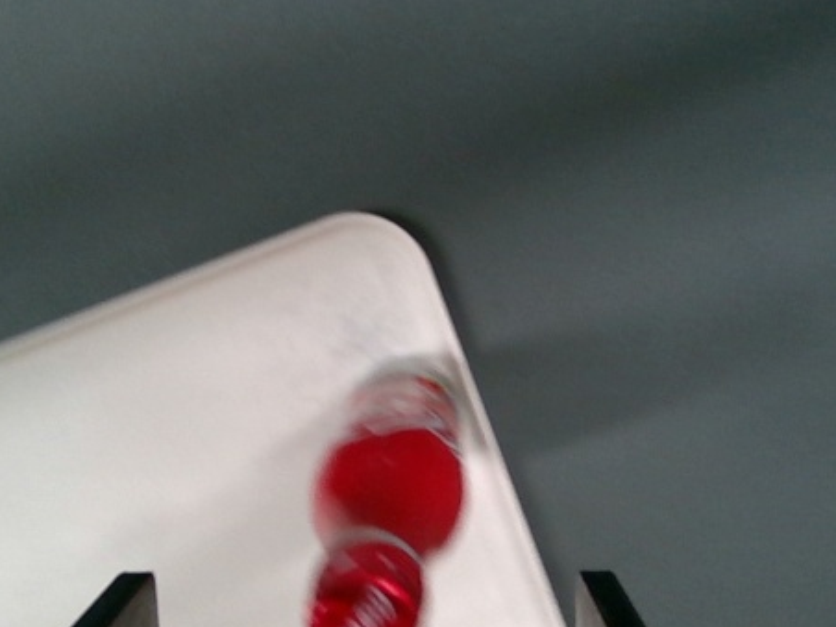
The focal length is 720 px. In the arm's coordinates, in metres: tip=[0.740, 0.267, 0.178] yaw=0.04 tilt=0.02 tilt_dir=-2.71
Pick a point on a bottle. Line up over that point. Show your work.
Bottle: at (389, 478)
Spot straight below the gripper: (377, 488)
Offset right in the image ≈ 0.004 m
Offset up in the image ≈ 0.001 m
Image right, in the arm's axes = (cos(yaw), sin(yaw)) = (cos(0.04), sin(0.04)) = (0.999, 0.040)
Image up, in the arm's axes = (-sin(yaw), cos(yaw)) = (-0.040, 0.999)
Move = offset right * image right + offset up * image up = 0.004 * (0.999, 0.040) + 0.001 * (-0.040, 0.999) = (0.004, 0.001) m
Target = tip + move = (0.740, 0.267) + (0.004, 0.001) = (0.744, 0.268) m
Distance to move = sqrt(0.004^2 + 0.001^2) = 0.004 m
Already lined up (within 0.02 m)? 0.004 < 0.02, so yes
